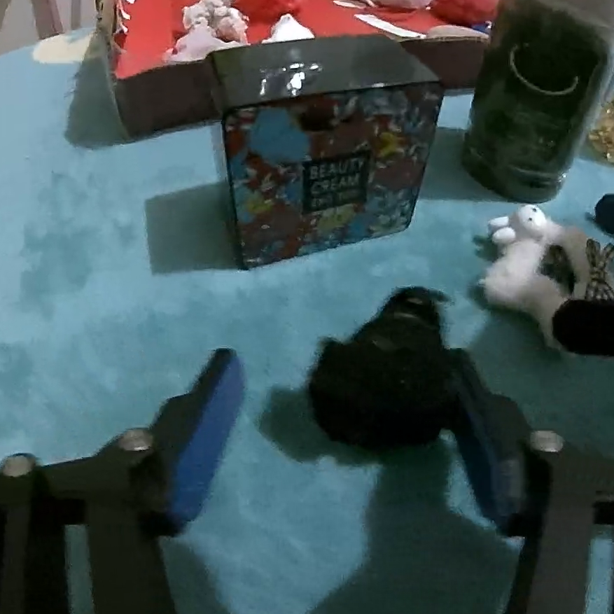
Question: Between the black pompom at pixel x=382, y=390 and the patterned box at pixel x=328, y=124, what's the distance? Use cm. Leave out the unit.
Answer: 7.2

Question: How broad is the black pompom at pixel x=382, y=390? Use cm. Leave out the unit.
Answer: 3.7

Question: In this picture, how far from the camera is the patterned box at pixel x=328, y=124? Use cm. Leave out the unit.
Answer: 11.6

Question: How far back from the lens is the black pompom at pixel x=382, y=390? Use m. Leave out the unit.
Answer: 0.098

